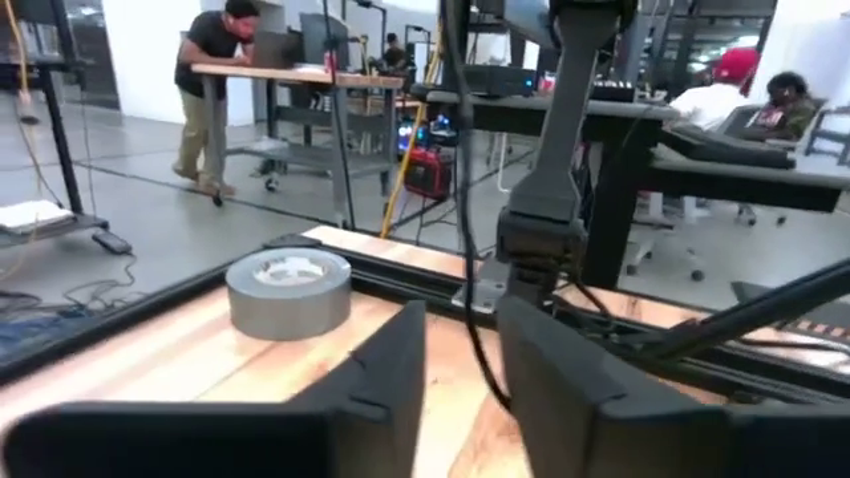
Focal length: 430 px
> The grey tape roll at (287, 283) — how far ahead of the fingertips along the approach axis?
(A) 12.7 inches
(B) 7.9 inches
(A) 12.7 inches
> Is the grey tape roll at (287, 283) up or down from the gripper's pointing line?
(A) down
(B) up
(A) down
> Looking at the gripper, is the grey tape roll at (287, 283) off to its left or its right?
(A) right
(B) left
(B) left
